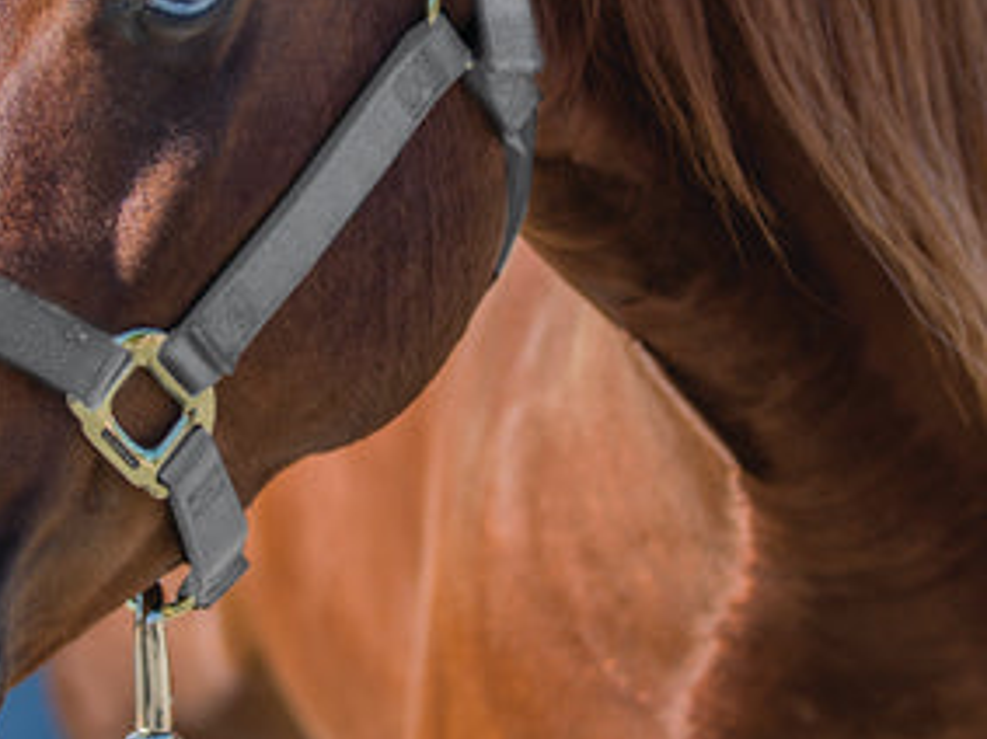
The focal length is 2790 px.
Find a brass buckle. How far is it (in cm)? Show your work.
Pixel: (120, 437)
Opposite edges: (134, 486), (158, 332)
Span in the image = √((158 - 134)² + (486 - 332)²) = 156 px
Physical span ≈ 6.2 cm
Distance = focal length · physical span / span in the image = 2790 · 6.2 / 156 = 110.9 cm
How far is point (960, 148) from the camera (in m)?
1.307
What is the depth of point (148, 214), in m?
1.106
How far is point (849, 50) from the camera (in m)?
1.255
